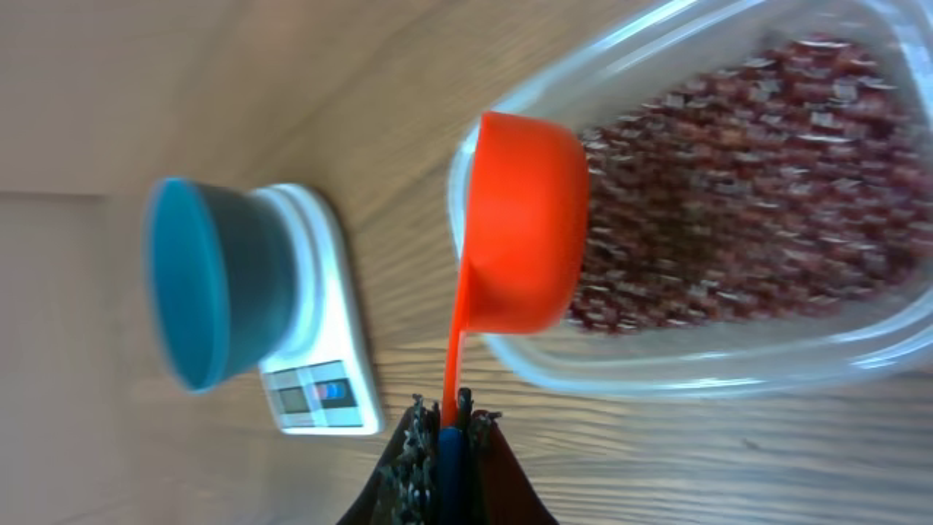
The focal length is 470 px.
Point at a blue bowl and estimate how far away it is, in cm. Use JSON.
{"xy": [222, 269], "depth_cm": 30.8}
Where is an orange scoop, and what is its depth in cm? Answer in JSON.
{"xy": [529, 180], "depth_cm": 11.4}
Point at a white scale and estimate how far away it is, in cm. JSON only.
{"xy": [315, 371], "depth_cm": 39.6}
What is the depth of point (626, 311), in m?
0.203
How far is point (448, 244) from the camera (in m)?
0.312
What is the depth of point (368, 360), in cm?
37.0
